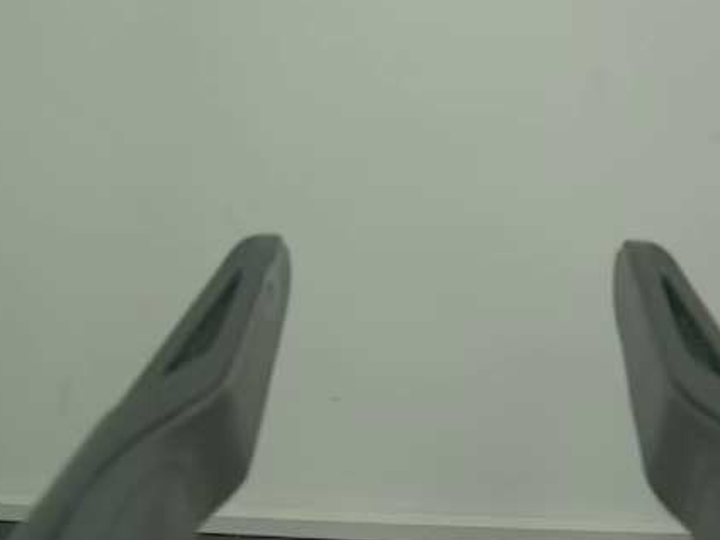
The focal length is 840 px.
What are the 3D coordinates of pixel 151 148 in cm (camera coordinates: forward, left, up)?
(75.1, 18.0, 10.7)

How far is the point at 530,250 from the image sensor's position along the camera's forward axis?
69.8cm

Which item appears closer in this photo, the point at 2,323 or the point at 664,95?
the point at 664,95

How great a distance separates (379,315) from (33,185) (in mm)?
337

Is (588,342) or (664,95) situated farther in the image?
(588,342)

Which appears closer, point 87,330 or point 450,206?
point 450,206

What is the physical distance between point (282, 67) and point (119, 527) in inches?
25.39

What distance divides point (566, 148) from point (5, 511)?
0.700 meters

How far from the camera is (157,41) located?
71.0cm

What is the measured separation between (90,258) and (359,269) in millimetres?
256

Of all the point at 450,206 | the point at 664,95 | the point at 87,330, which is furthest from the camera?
the point at 87,330

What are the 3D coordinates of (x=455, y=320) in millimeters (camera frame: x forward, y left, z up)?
(742, -85, -44)

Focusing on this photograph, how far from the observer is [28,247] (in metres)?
0.823

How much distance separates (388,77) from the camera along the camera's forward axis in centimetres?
67.3

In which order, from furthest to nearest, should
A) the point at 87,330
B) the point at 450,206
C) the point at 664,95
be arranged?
the point at 87,330 > the point at 450,206 > the point at 664,95

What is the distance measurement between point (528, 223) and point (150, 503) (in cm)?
63.3

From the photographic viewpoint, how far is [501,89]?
65.2cm

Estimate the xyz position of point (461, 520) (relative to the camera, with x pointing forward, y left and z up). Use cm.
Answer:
(82.3, -9.9, -24.3)

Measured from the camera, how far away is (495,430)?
30.56 inches

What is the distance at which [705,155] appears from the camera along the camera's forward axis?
0.630m

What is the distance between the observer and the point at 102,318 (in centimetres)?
83.3

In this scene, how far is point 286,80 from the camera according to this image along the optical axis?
696 mm

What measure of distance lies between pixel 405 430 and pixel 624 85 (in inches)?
14.91
